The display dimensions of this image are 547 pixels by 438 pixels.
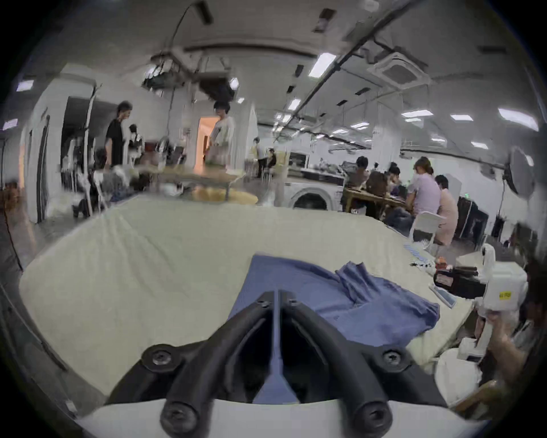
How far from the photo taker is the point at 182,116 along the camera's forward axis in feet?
14.160

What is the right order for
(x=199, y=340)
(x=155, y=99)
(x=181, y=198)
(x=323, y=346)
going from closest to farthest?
(x=323, y=346), (x=199, y=340), (x=181, y=198), (x=155, y=99)

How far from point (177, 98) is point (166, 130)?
1237mm

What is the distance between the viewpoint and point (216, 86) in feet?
12.229

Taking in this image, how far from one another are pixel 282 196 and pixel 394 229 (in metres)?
1.008

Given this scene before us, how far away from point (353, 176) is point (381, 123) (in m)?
5.755

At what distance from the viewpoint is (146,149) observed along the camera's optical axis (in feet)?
11.404

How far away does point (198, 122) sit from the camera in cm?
494.1

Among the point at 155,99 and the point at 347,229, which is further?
the point at 155,99

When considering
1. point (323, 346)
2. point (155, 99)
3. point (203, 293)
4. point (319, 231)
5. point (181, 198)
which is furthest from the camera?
point (155, 99)

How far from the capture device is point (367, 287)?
1.370 ft

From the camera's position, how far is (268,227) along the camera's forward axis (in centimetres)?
77.0

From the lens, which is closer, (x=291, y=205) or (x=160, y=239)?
(x=160, y=239)

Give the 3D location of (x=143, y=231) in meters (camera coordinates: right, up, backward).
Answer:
(-0.510, -0.047, -0.501)

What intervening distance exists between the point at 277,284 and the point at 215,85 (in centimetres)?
566.5

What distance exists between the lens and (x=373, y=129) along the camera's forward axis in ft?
17.574

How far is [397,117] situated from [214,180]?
304.52 inches

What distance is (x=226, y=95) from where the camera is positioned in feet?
14.713

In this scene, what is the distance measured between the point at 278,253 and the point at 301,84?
8.553 metres

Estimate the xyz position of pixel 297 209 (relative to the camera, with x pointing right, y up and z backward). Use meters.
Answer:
(0.168, 0.073, -1.161)

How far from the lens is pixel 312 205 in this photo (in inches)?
60.33

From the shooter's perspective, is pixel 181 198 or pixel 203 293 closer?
pixel 203 293

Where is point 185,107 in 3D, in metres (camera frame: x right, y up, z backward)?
(-3.107, 3.947, -4.290)
